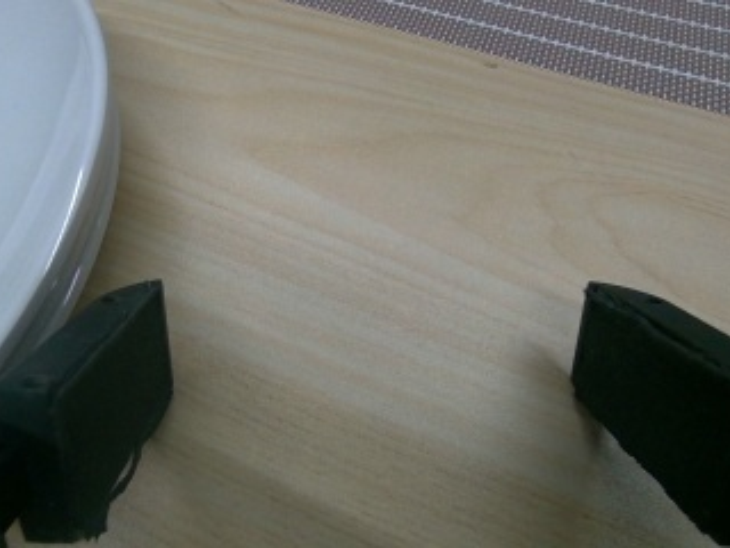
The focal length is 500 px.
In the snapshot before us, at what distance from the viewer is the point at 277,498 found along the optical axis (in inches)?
3.54

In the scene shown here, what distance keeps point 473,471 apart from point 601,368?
0.099 feet

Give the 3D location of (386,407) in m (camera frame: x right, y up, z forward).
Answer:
(0.004, -0.027, 0.099)

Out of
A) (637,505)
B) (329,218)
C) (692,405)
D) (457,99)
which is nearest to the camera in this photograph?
(692,405)

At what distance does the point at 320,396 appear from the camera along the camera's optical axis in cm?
10.0

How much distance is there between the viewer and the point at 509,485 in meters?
0.094

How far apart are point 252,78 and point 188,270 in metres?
0.064

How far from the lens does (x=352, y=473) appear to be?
9.3 cm

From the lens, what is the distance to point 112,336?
0.064 meters

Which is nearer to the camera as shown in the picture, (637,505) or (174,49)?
(637,505)

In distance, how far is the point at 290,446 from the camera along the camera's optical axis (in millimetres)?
95

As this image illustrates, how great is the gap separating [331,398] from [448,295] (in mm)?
35

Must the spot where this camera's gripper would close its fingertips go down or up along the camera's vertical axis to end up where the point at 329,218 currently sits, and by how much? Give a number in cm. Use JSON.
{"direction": "up", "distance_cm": 2.0}

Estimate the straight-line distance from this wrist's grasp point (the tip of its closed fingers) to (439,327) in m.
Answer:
0.017

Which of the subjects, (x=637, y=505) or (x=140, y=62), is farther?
(x=140, y=62)

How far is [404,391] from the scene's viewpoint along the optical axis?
101mm

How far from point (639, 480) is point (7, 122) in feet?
0.487

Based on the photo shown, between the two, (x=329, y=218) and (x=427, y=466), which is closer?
(x=427, y=466)

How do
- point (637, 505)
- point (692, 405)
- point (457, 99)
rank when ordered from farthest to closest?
1. point (457, 99)
2. point (637, 505)
3. point (692, 405)

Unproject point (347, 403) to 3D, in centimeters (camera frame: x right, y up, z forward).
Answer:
(-0.4, -2.6, 9.9)

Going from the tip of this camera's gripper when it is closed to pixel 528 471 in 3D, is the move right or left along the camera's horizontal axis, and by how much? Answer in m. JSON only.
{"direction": "right", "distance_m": 0.030}

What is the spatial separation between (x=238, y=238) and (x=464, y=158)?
0.062m

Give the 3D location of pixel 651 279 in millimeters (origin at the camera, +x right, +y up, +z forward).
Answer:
(65, -1, 117)

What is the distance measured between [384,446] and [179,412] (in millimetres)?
41

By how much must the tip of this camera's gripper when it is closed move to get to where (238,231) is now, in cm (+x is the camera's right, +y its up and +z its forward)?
(-3.1, 1.7, 0.4)

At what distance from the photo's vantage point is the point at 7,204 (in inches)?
3.68

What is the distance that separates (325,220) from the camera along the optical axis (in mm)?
120
